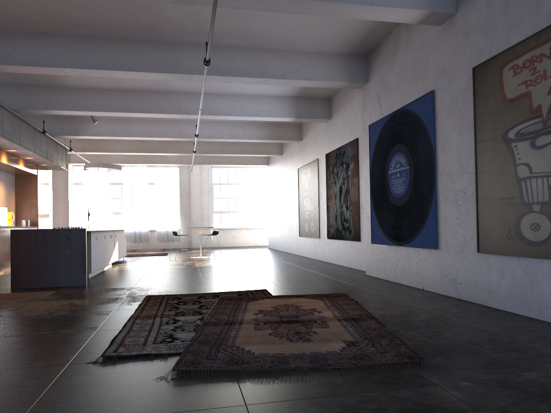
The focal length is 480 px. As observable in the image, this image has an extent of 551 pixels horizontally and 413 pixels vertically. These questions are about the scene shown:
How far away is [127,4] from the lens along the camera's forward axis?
6.42m

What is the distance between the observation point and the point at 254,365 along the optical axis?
3119mm

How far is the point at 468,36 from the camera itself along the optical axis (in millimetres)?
5551

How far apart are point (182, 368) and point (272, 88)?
27.5 ft

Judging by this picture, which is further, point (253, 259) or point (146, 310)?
point (253, 259)

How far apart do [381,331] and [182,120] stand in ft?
35.9

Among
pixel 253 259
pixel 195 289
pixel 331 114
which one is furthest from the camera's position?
pixel 253 259

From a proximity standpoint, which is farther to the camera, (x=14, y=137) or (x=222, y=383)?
(x=14, y=137)

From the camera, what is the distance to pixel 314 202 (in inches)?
512

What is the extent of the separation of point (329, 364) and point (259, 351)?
1.87 feet

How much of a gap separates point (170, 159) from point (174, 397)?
56.5 feet

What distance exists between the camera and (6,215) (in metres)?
12.2

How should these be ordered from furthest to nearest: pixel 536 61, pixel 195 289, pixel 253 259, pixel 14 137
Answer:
pixel 253 259, pixel 14 137, pixel 195 289, pixel 536 61

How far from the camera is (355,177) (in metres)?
9.88

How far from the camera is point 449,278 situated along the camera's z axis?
602 centimetres

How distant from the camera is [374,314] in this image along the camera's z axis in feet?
16.1

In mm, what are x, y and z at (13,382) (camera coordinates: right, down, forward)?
(-1749, 1025, 2956)

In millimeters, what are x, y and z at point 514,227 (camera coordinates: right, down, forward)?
(2206, 109, 4801)

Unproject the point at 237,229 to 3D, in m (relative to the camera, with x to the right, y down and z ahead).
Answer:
(-2.77, 0.61, 22.43)

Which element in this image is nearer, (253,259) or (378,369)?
(378,369)

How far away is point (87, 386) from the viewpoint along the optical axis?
9.30ft

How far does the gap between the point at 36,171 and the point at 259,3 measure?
9.93m

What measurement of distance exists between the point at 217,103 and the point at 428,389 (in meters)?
9.26
